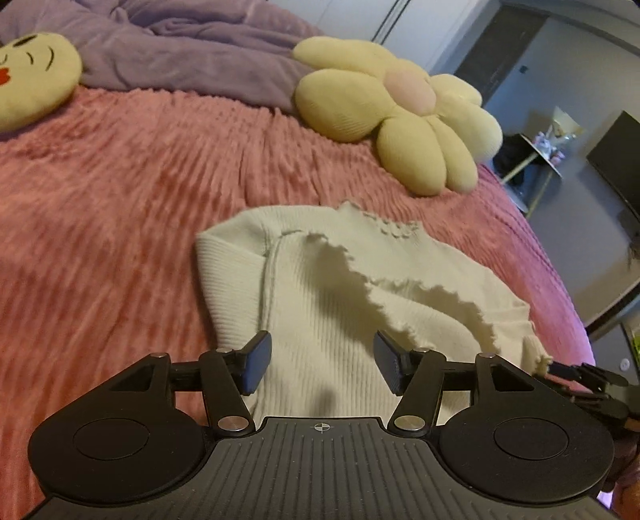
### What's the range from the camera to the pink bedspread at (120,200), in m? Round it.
0.22 metres

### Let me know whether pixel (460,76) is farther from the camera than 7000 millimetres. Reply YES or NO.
NO

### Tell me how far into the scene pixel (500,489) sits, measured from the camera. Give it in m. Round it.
0.04 metres

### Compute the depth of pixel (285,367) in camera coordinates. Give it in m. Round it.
0.18 metres

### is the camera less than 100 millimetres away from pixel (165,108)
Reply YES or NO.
NO

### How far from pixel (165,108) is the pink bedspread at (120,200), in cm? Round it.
22 centimetres

